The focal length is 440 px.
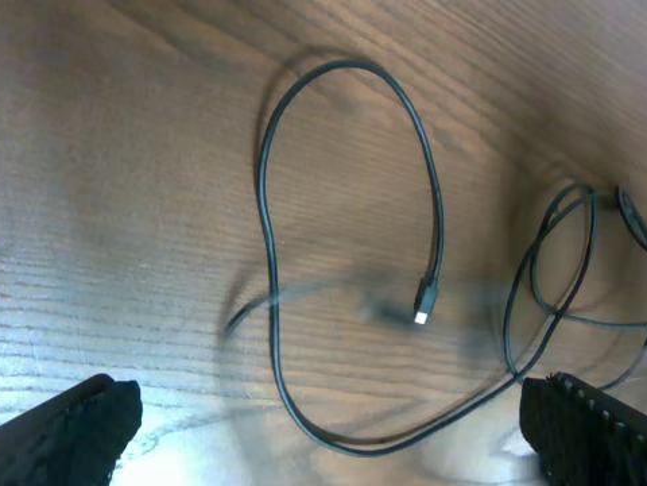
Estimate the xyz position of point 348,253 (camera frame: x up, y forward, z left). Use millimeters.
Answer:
(-6, 278, -16)

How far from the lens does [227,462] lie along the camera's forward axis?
0.255 meters

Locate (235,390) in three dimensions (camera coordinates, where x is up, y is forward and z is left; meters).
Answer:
(-0.085, 0.252, 0.051)

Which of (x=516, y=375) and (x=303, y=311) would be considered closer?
(x=303, y=311)

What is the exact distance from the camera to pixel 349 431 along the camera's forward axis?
294 mm

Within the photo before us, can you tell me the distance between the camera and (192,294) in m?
0.235

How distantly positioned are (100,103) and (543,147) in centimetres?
32.3

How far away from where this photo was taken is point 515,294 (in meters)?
0.357

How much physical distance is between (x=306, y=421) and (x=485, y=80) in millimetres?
269

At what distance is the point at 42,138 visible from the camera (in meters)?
0.196

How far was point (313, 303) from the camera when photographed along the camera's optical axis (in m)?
0.270

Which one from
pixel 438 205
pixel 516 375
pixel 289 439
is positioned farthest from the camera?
pixel 516 375

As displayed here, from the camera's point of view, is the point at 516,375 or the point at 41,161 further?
the point at 516,375

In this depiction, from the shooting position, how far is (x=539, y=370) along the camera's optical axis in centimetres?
38.4

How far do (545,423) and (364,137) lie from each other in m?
0.210

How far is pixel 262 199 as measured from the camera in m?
0.246

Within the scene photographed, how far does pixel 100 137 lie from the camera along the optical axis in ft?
0.679

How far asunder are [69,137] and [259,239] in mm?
104

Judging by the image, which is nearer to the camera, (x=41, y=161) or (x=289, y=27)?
(x=41, y=161)

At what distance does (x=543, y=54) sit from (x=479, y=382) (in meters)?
0.267

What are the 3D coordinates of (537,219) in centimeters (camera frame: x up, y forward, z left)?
(2.0, 36.1, -17.8)

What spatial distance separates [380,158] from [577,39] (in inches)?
8.91

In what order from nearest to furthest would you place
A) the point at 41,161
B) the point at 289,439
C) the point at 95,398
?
the point at 95,398 → the point at 41,161 → the point at 289,439
